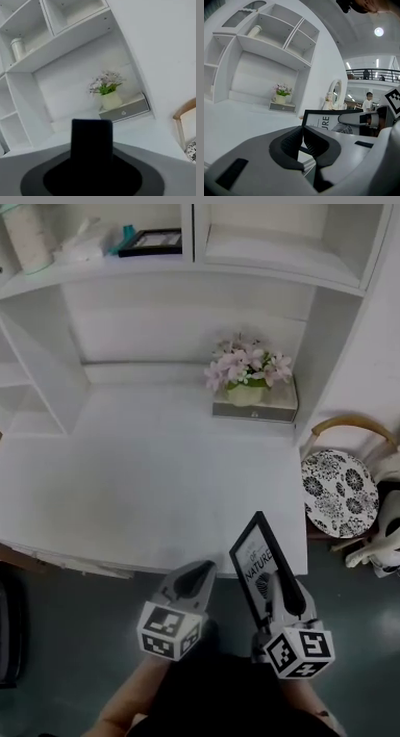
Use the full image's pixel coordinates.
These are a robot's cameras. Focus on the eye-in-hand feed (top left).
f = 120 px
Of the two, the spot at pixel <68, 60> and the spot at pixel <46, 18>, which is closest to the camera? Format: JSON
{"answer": "spot at pixel <46, 18>"}

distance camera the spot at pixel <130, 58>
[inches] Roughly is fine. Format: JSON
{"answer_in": 22}

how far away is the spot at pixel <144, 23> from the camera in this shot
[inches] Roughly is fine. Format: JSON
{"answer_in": 22}

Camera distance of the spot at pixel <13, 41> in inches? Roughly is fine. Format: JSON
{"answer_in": 23}

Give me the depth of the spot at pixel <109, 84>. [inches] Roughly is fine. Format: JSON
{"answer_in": 21}

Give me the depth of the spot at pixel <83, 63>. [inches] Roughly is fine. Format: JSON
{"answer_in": 28}

